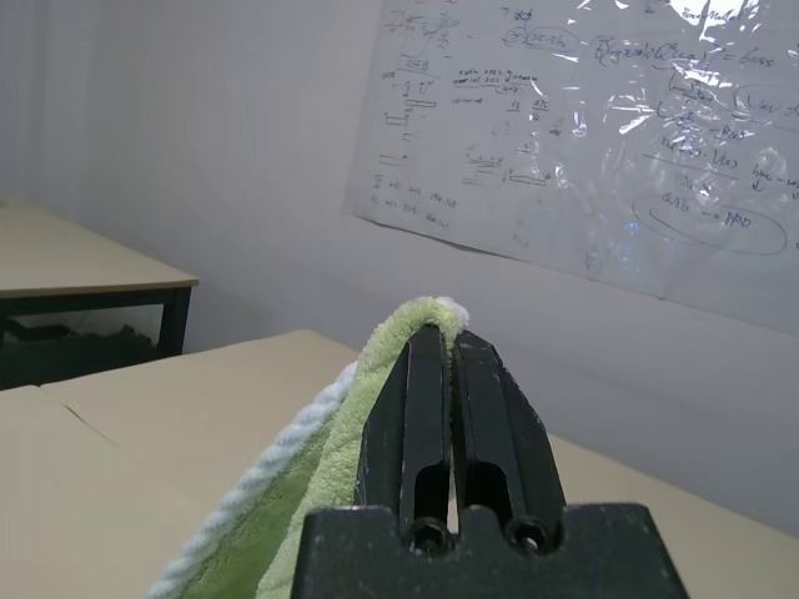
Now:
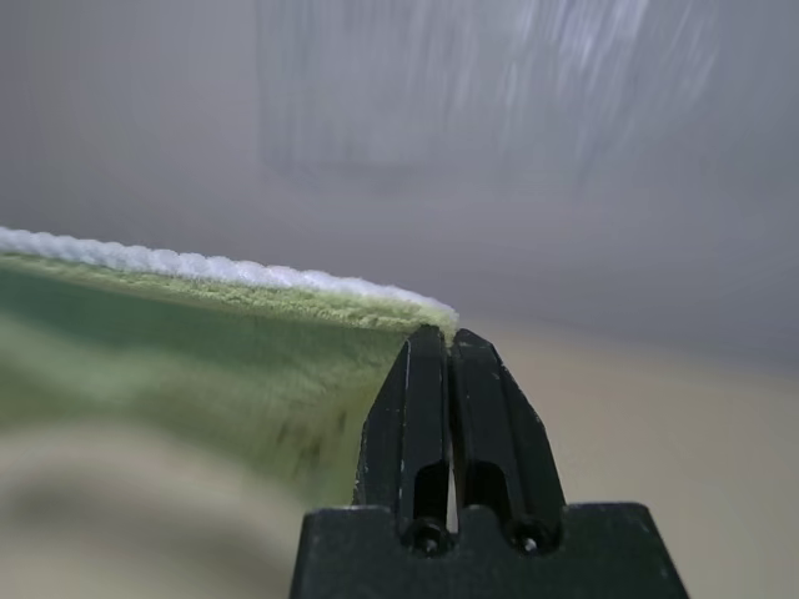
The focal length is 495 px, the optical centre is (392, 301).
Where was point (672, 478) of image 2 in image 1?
out of view
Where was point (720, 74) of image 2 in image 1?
out of view
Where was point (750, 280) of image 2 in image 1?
out of view
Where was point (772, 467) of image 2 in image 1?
out of view
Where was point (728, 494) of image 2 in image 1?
out of view
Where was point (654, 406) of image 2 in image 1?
out of view
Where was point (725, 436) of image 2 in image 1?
out of view
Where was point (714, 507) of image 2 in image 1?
out of view
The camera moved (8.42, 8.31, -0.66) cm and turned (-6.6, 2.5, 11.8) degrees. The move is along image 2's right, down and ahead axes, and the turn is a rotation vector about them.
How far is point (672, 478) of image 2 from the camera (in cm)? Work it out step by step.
Match in image 1: out of view, so can't triangulate
Depth by eye ≈ 51.0 cm
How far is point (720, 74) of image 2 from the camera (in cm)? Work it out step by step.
Match in image 1: out of view, so can't triangulate
Depth by eye ≈ 66.3 cm
